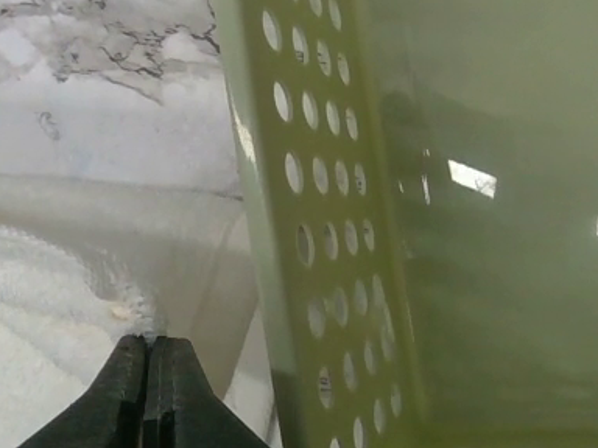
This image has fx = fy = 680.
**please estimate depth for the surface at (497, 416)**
About 0.196 m

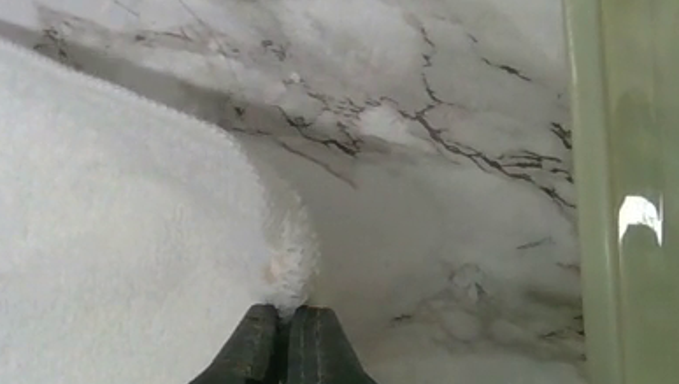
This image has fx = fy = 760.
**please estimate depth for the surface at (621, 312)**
About 0.200 m

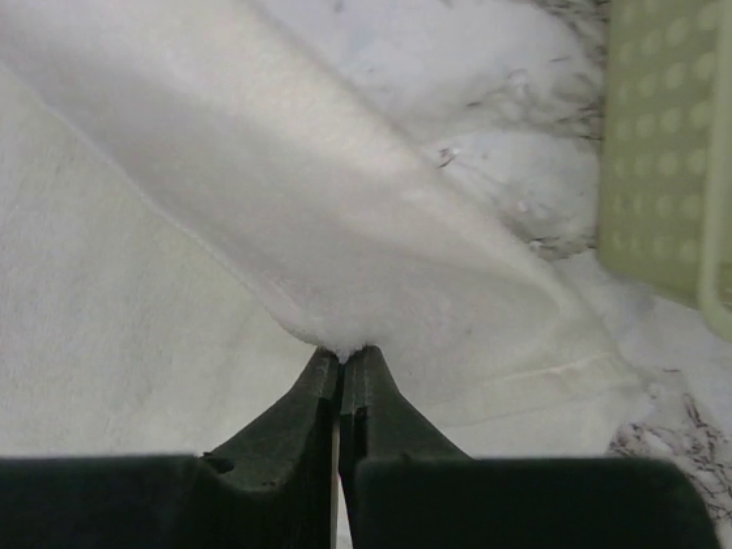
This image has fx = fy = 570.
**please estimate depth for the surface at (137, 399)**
About 0.245 m

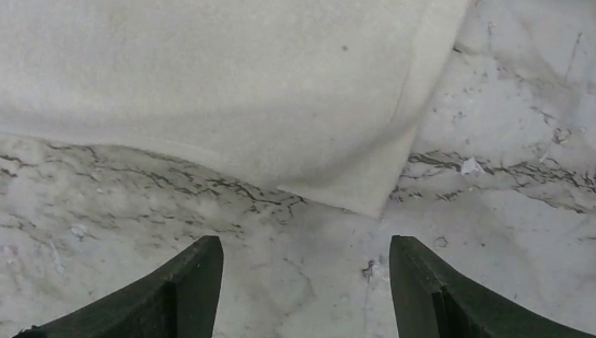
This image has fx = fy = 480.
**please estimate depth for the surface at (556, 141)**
About 0.206 m

